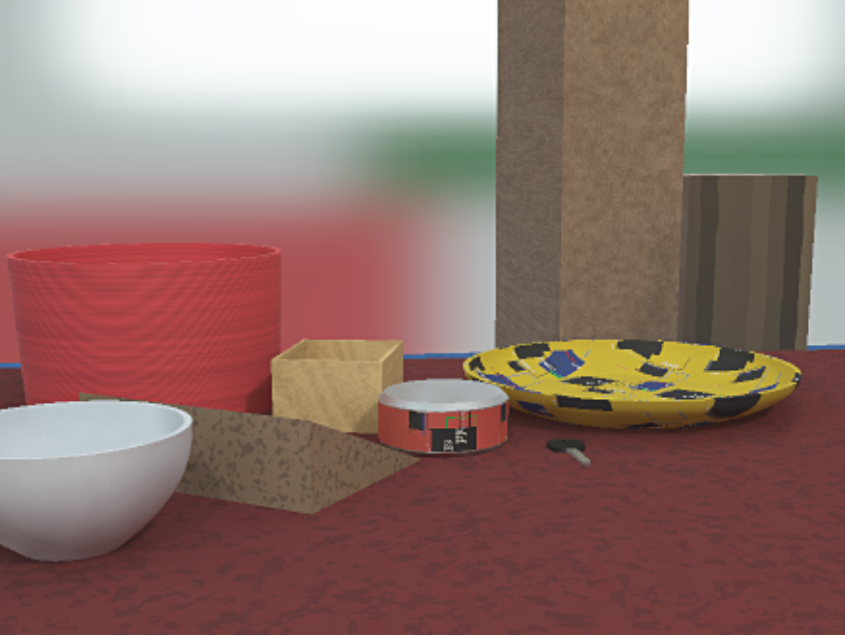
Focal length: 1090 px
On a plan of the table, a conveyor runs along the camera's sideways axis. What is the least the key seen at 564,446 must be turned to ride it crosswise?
approx. 9 deg
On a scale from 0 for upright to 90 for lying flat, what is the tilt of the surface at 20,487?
approx. 10 deg
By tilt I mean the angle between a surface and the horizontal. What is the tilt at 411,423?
approx. 90 deg
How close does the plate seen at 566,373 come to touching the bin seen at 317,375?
approx. 4.5 cm
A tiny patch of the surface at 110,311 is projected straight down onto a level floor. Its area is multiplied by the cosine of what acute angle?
approx. 88 deg
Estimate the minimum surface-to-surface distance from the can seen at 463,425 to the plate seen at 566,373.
approx. 1.7 cm
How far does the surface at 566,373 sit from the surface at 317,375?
approx. 26.2 cm
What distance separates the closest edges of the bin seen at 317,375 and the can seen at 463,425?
approx. 0.6 cm
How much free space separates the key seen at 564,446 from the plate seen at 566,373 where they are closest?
approx. 2.2 cm
